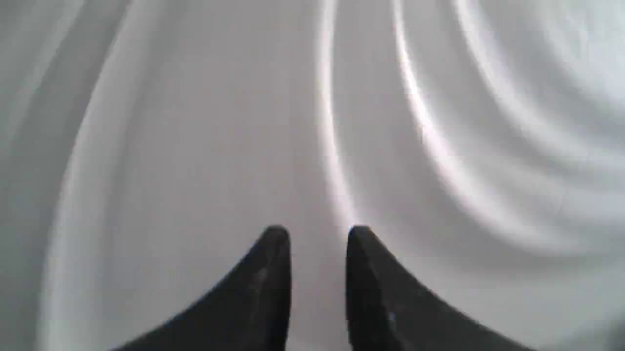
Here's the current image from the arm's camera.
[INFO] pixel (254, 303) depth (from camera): 7.6 cm.
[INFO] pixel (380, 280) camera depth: 8.6 cm.
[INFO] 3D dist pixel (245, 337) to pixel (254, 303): 1.2 cm.
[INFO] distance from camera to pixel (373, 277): 8.7 cm.
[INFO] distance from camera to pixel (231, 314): 7.2 cm.
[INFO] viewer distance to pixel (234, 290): 8.2 cm.
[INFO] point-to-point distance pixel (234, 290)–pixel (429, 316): 3.5 cm.
